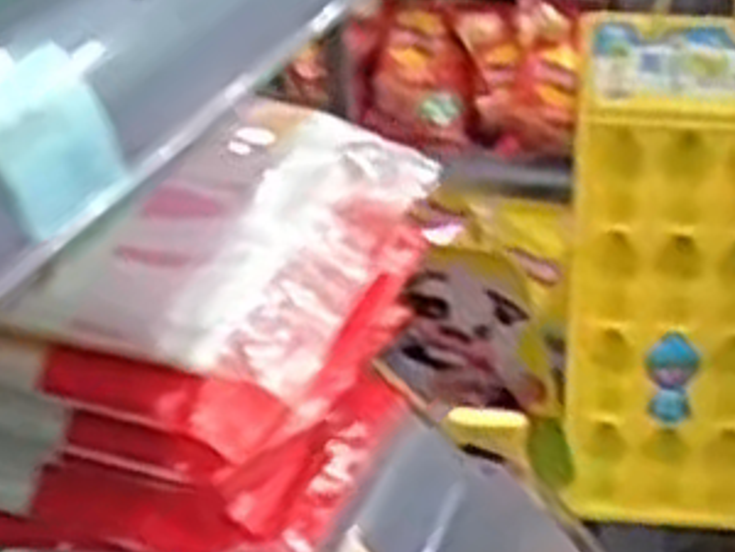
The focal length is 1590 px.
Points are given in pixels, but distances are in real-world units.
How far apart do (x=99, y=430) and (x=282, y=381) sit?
0.07m

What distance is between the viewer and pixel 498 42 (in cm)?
178.5

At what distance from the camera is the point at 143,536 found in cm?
51.2

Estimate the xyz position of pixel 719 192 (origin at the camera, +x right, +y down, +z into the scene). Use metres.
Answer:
(0.370, -0.089, 1.656)

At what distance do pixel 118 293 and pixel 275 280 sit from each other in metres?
0.05

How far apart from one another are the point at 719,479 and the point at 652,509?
0.09 meters

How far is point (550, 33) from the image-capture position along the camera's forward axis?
1.74m

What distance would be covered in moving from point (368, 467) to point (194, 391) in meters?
0.15

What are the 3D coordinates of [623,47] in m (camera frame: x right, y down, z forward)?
(0.265, -0.235, 1.644)

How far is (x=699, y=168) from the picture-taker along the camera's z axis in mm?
1659

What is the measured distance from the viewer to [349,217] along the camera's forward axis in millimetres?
564

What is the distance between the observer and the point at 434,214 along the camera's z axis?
6.297 feet

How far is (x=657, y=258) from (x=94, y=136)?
1420 mm

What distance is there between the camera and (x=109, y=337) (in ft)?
1.56

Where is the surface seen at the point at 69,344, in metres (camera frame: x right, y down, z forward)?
(-0.087, 0.021, 0.485)

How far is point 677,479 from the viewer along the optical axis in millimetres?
1761

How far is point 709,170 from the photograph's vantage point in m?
1.66

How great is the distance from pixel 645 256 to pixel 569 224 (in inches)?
4.25
